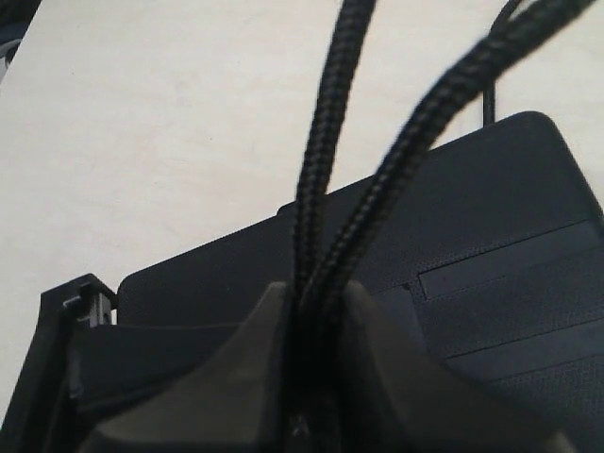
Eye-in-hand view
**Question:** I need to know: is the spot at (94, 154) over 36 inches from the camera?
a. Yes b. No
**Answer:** b. No

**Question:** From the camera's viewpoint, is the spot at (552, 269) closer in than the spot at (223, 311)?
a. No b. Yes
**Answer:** b. Yes

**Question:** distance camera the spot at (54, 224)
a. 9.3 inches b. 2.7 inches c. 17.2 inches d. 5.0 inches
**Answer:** c. 17.2 inches

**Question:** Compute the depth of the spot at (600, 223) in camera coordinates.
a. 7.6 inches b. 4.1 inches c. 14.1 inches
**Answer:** a. 7.6 inches

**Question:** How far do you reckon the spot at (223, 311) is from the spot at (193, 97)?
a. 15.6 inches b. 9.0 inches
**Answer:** b. 9.0 inches

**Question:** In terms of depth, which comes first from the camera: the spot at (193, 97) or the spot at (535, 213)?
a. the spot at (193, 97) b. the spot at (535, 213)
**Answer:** b. the spot at (535, 213)

